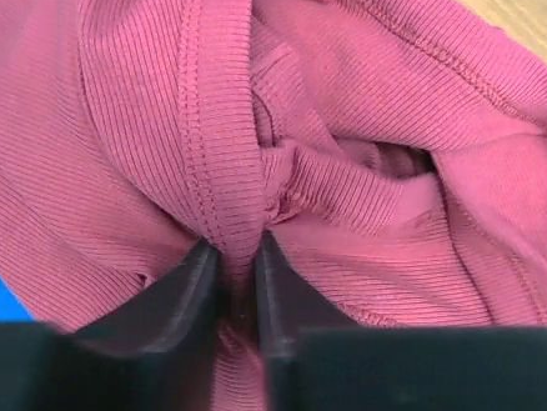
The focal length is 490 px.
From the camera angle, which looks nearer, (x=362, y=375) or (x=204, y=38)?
(x=362, y=375)

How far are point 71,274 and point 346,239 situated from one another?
0.09 m

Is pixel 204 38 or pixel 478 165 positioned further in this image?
pixel 478 165

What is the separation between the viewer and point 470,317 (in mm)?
161

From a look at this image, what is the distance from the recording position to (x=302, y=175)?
0.15 metres

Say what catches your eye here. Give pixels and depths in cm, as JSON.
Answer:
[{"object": "blue cloth", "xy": [1, 306], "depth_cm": 18.9}]

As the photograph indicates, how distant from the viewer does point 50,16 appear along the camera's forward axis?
0.13 meters

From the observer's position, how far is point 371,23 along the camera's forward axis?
15.1 cm

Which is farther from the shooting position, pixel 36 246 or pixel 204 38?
pixel 36 246

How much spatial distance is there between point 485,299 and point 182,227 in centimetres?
10.2

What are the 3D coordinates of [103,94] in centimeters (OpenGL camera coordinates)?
(-4.2, 2.8, -11.9)

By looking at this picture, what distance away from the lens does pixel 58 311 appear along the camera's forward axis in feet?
0.49

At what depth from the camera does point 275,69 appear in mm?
142

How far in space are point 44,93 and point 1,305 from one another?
0.330ft

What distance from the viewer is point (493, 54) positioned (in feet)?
0.47

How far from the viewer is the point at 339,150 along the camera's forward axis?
0.16 metres

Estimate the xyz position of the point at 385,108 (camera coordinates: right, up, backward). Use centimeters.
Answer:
(3.4, 3.0, -15.1)

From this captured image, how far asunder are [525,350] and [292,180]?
0.12 m
